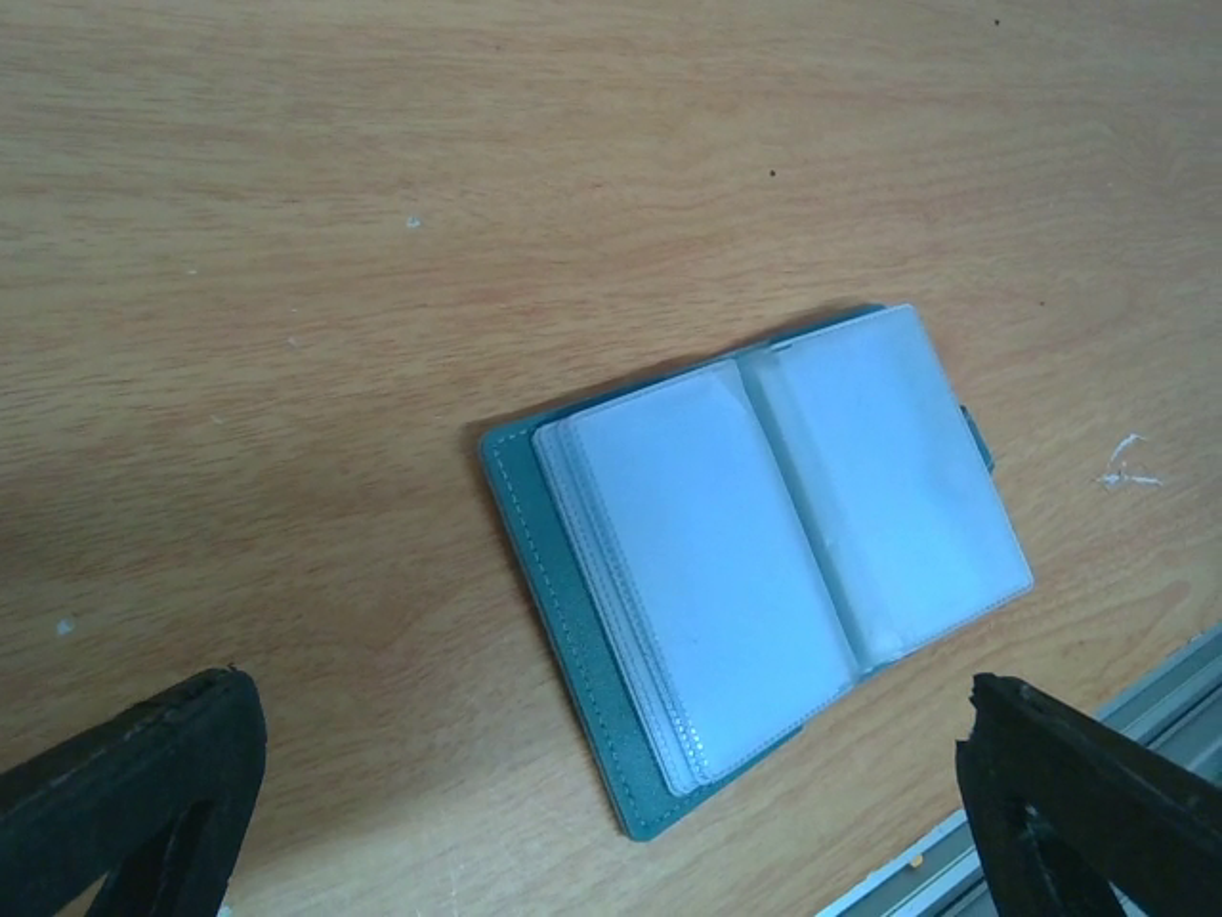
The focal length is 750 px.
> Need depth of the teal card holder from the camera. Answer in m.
0.175 m
